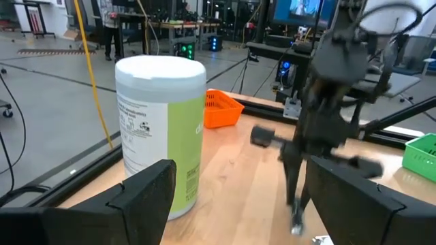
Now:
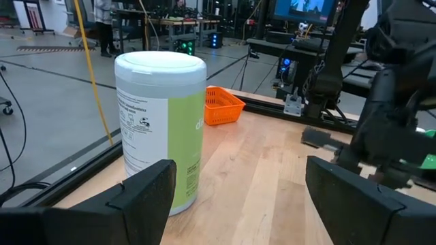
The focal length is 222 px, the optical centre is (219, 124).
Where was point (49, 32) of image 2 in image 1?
[49, 35]
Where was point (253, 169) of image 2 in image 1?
[252, 173]
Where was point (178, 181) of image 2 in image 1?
[177, 185]
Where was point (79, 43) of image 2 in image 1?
[79, 47]
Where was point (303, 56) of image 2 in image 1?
[302, 59]
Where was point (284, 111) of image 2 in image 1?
[283, 115]
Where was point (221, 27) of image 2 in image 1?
[221, 30]
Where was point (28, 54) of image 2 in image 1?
[28, 57]
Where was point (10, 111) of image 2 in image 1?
[10, 114]
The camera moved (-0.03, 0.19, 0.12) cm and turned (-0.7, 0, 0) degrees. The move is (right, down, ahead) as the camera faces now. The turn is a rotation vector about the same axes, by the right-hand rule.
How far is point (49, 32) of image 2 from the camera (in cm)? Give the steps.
Same point in image 1: (49, 35)
Lens distortion: small
Without the rotation = (49, 35) rotated by (0.7, 0, 0) degrees = (48, 32)
Parallax in x = 48 − 49 = -1 px, too small to triangulate
Depth ≈ 562.7 cm
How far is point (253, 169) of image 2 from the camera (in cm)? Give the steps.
Same point in image 1: (252, 173)
Lens distortion: small
Without the rotation = (252, 173) rotated by (0.7, 0, 0) degrees = (252, 170)
Parallax in x = 252 − 253 = -1 px, too small to triangulate
Depth ≈ 43.7 cm
